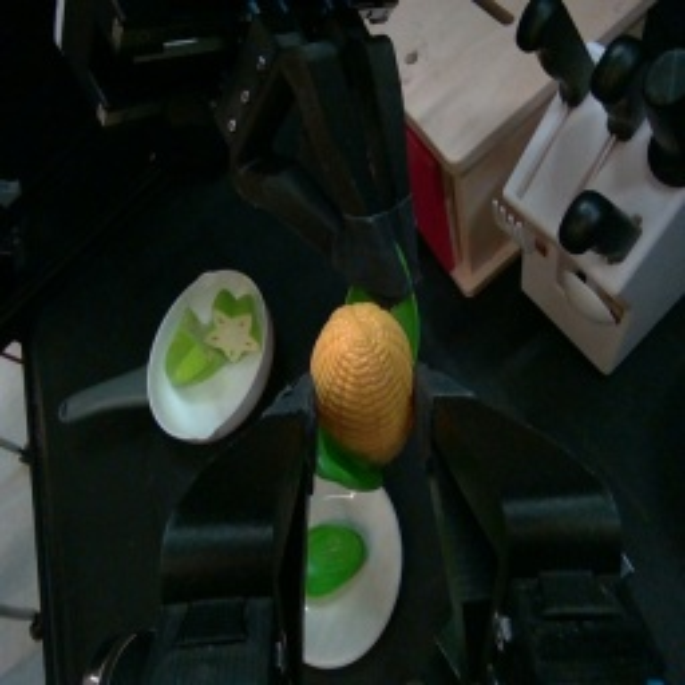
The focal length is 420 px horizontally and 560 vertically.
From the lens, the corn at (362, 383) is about 0.12 m away.
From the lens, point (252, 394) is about 0.30 m away.
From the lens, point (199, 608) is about 0.07 m away.
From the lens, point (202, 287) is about 0.34 m away.
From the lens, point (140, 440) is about 0.34 m away.
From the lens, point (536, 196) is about 0.19 m away.
